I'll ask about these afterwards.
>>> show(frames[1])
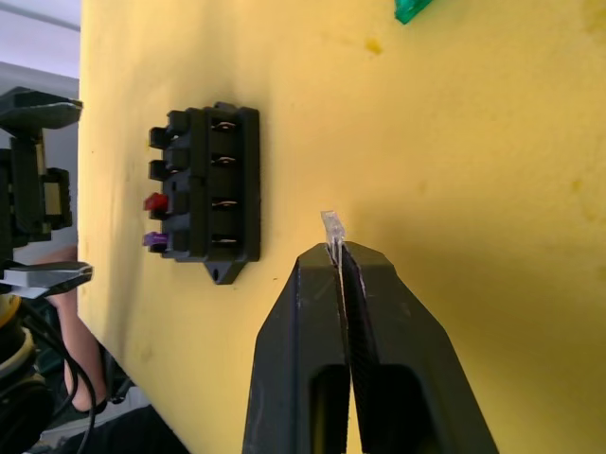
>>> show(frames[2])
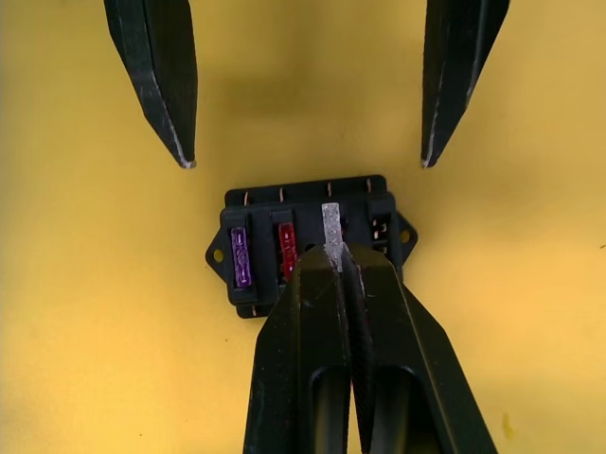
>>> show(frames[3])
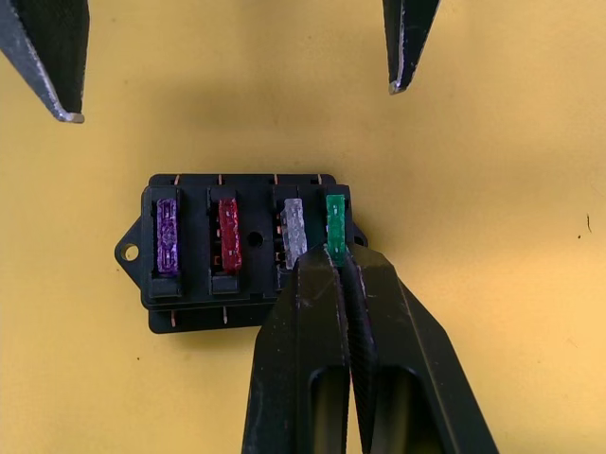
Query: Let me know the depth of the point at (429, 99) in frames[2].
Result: The z-distance from the camera to the point at (429, 99) in frames[2] is 10.2 cm.
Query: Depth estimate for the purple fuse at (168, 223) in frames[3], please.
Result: The purple fuse at (168, 223) in frames[3] lies at roughly 10.9 cm from the camera.
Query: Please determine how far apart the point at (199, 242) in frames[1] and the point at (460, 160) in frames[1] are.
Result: The point at (199, 242) in frames[1] and the point at (460, 160) in frames[1] are 9.7 cm apart.
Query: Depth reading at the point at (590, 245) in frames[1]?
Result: The camera is separated from the point at (590, 245) in frames[1] by 7.1 cm.
